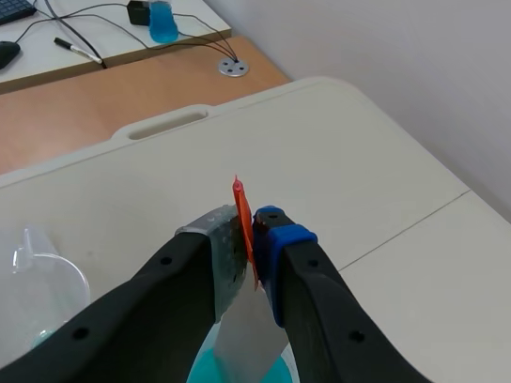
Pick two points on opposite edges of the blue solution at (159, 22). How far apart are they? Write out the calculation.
Real span: about 5.4 cm
Edge pixels: (150, 22), (174, 22)
Apparent span = 174 - 150 = 24 px
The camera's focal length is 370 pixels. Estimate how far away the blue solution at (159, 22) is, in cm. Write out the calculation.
Depth = focal length * real span / apparent span = 370 * 5.4 / 24 = 83.3 cm
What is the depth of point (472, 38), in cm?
50.1
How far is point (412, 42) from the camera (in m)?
0.578
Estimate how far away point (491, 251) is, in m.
0.394
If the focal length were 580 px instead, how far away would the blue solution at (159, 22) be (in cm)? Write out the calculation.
Depth = focal length * real span / apparent span = 580 * 5.4 / 24 = 130.5 cm
